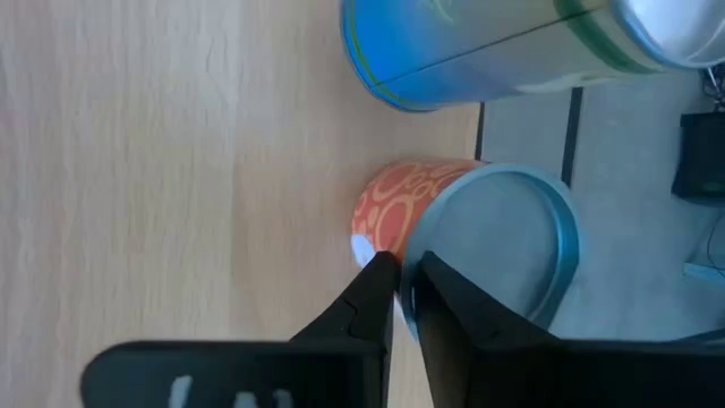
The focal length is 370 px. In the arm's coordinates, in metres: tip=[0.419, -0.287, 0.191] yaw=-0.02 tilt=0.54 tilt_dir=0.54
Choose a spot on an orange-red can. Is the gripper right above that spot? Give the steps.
Orange-red can: pixel (391, 210)
Where the gripper would land: (338, 242)
Offset right in the picture ≈ 0.004 m
Offset up in the picture ≈ 0.016 m
Picture right, in the arm's axes = (cos(yaw), sin(yaw)) = (cos(-0.02), sin(-0.02)) = (1.000, -0.020)
Picture up, in the arm's axes = (-sin(yaw), cos(yaw)) = (0.020, 1.000)
Move = offset right × picture right + offset up × picture up = 0.004 × (1.000, -0.020) + 0.016 × (0.020, 1.000) = (0.004, 0.016) m
Target = tip + move = (0.419, -0.287) + (0.004, 0.016) = (0.423, -0.271) m
Distance to move = √(0.004² + 0.016²) = 0.016 m
Lined up (within 0.02 m)? 0.016 < 0.02, so yes
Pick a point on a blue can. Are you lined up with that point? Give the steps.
Blue can: pixel (476, 51)
Where the gripper would land: (338, 242)
Offset right in the picture ≈ 0.010 m
Offset up in the picture ≈ 0.058 m
Picture right, in the arm's axes = (cos(yaw), sin(yaw)) = (cos(-0.02), sin(-0.02)) = (1.000, -0.020)
Picture up, in the arm's axes = (-sin(yaw), cos(yaw)) = (0.020, 1.000)
Move = offset right × picture right + offset up × picture up = 0.010 × (1.000, -0.020) + 0.058 × (0.020, 1.000) = (0.011, 0.058) m
Target = tip + move = (0.419, -0.287) + (0.011, 0.058) = (0.430, -0.229) m
Distance to move = √(0.011² + 0.058²) = 0.059 m
Lined up (within 0.02 m)? 0.059 ≥ 0.02, so no
